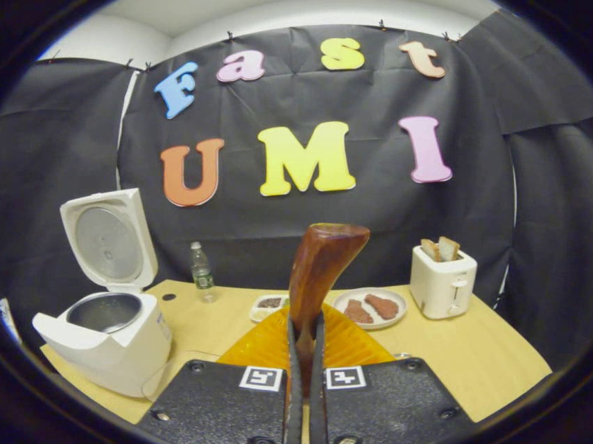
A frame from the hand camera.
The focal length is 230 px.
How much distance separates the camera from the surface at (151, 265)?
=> approximately 36.0 cm
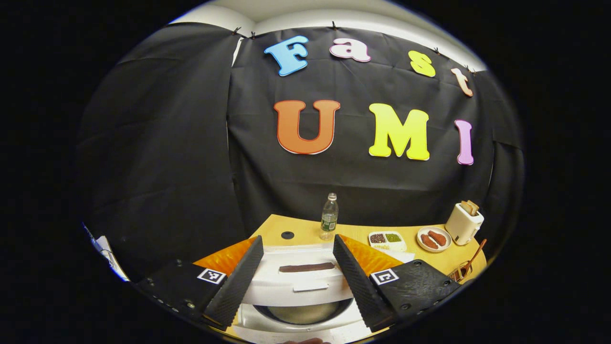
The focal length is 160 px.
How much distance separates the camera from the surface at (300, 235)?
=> approximately 58.1 cm
